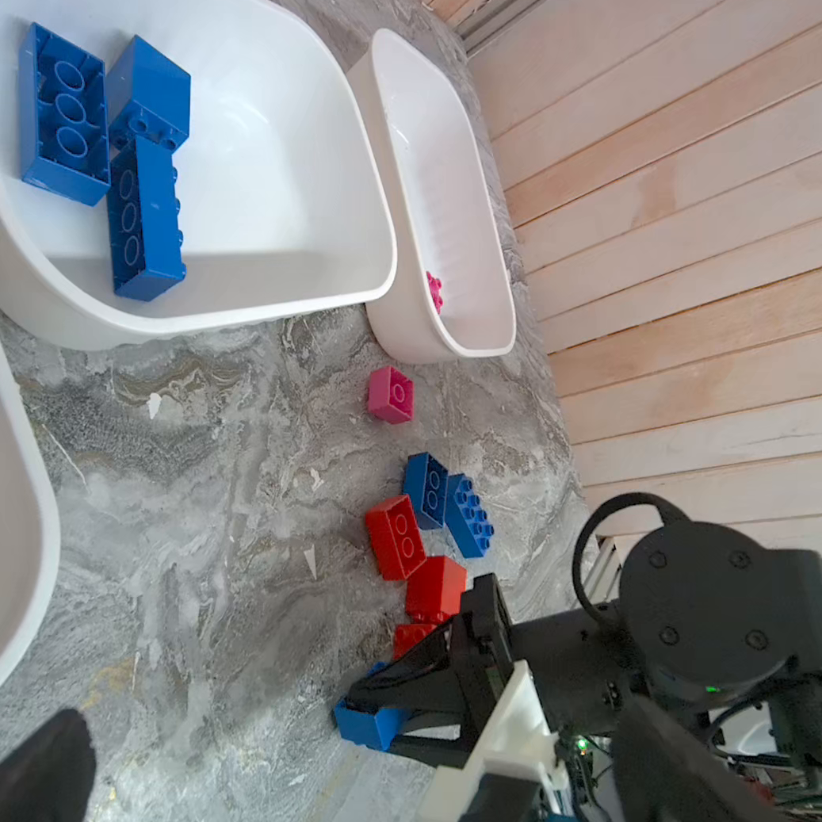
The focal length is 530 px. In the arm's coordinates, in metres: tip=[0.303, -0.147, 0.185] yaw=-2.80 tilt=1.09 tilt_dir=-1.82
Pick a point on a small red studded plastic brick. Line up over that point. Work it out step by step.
Small red studded plastic brick: at (390, 520)
Spot straight below the gripper: (11, 692)
Error right in the image ≈ 0.209 m
Error up in the image ≈ 0.089 m
Image right, in the arm's axes = (cos(yaw), sin(yaw)) = (cos(-2.80), sin(-2.80)) = (-0.942, -0.335)
Image up, in the arm's axes = (-sin(yaw), cos(yaw)) = (0.335, -0.942)
Move = error right × image right + error up × image up = 0.209 × (-0.942, -0.335) + 0.089 × (0.335, -0.942) = (-0.167, -0.154) m
Target = tip + move = (0.303, -0.147) + (-0.167, -0.154) = (0.136, -0.301) m
Distance to move = √((-0.167)² + (-0.154)²) = 0.227 m
Lined up to begin with (within 0.02 m)? 0.227 ≥ 0.02, so no
